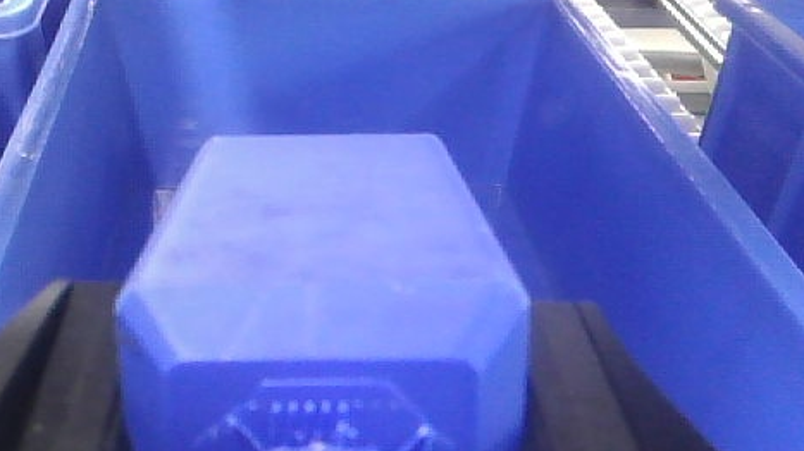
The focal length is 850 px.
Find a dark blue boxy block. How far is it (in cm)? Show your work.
Position in the image: (324, 302)
Opposite edges: (123, 376), (524, 376)
Size in the image = 524 - 123 = 401 px
True size: about 4.0 cm
Depth = focal length * true size / size in the image = 850 * 4.0 / 401 = 8.5 cm
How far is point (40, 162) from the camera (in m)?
0.423
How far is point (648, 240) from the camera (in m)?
0.461
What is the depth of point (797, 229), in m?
0.546
